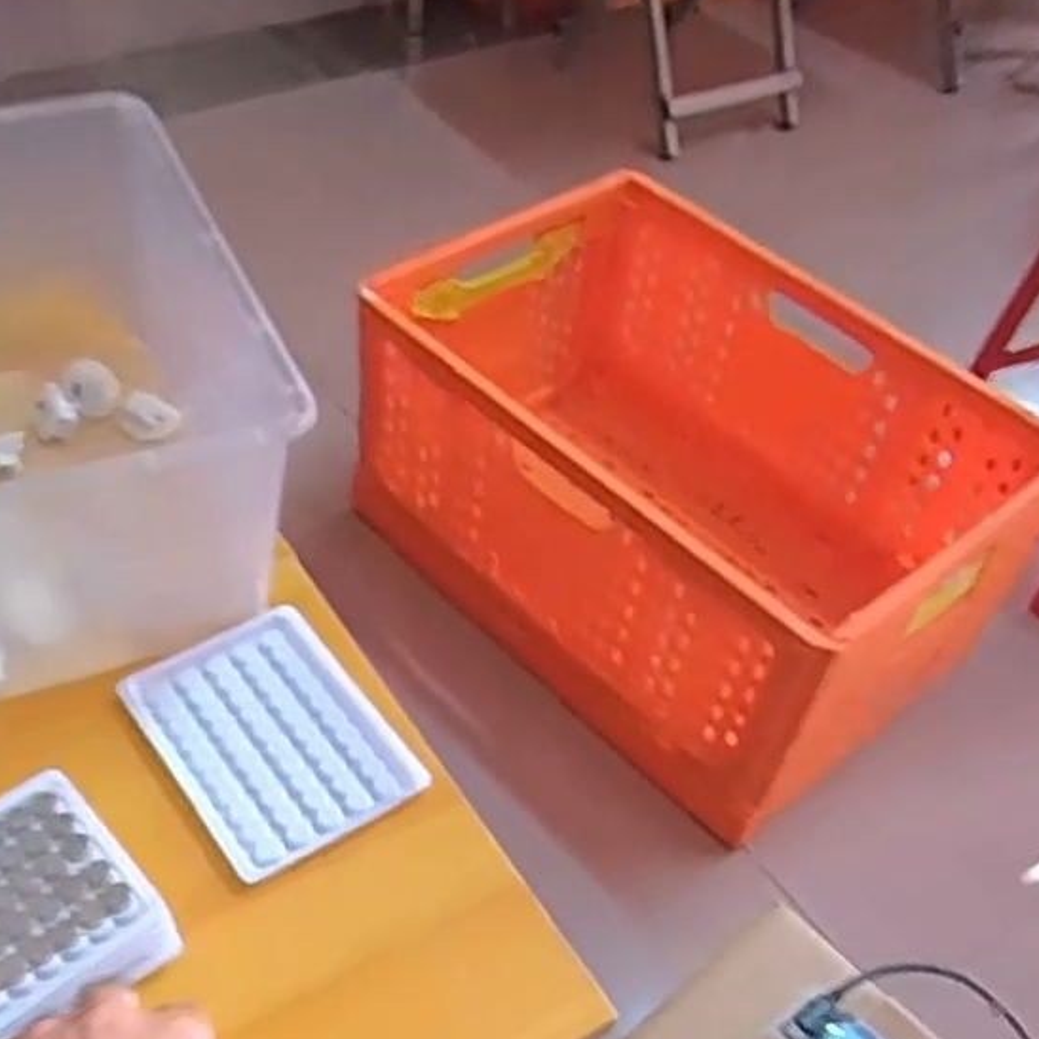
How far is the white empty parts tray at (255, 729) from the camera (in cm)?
57.3
